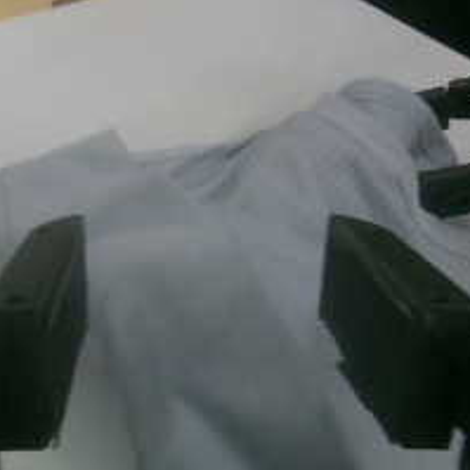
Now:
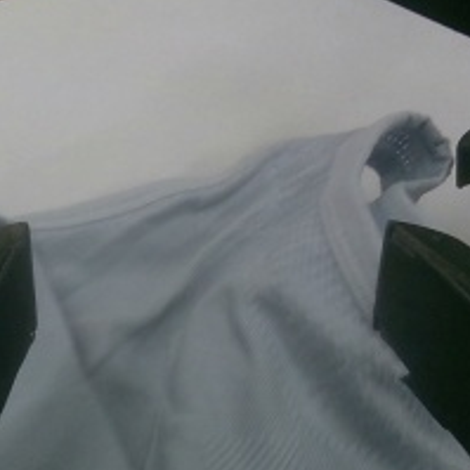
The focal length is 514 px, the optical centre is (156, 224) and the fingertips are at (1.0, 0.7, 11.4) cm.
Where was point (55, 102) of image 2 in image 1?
[127, 81]
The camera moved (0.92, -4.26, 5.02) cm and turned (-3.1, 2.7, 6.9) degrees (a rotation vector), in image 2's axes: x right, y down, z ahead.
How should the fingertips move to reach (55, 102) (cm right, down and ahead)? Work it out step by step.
Same point in image 1: (127, 81)
Lens distortion: small
Without the rotation = (127, 81) rotated by (3.1, -2.7, -6.9) degrees = (83, 56)
Disparity in y = 56 - 102 = -46 px
Pixels from centre = 56 - 224 = -168 px
Depth = (focal length · move down - pixels from centre · move ahead) / disparity = (514 · (-4.26) - (-168) · 5.02) / (-46) = (-2189.64 - (-843.36)) / (-46) = -1346.28 / (-46) = 29.3 cm
Right of the camera = (x - centre x) · depth / focal length = (55 - 156) · 29.3 / 514 = -5.8 cm
Down from the camera = (y - centre y) · depth / focal length = (102 - 224) · 29.3 / 514 = -7.0 cm
Offset = (right, down, depth) - fingertips = (-5.8, -7.0, 29.3) - (1.0, 0.7, 11.4) = (-6.8, -7.7, 17.9) cm
Would the fingertips close on that exact spot? no
